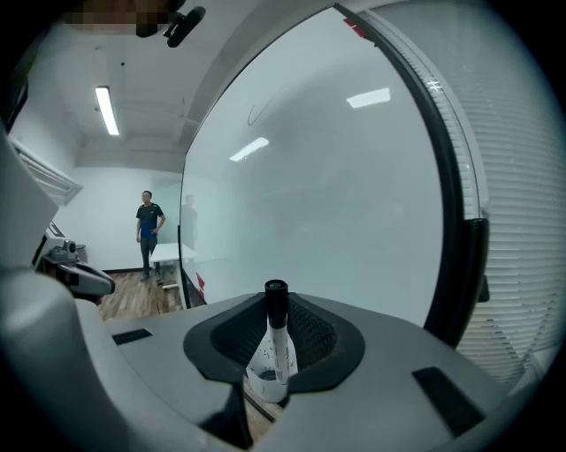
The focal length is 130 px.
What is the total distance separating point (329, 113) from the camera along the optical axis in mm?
128

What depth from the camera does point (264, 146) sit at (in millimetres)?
207

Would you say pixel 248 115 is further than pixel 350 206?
Yes

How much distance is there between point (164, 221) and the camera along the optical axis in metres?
2.132

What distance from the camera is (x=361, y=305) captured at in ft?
0.361

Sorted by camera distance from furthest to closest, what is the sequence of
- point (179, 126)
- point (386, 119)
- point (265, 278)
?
point (179, 126)
point (265, 278)
point (386, 119)

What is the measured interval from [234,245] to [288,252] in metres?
0.146

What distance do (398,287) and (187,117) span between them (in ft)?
10.792

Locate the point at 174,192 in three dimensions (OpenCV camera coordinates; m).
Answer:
(-2.482, -0.785, 2.551)

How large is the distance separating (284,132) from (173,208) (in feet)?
11.348

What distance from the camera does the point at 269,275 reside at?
0.199m

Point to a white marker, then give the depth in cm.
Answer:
(280, 345), 10.0 cm

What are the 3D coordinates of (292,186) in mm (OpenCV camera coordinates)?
(13, -52, 169)

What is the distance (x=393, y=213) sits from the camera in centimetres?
9.4

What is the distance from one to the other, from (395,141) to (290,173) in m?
0.124

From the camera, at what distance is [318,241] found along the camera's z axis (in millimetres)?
145

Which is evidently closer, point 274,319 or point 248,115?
point 274,319

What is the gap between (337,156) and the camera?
0.127 metres
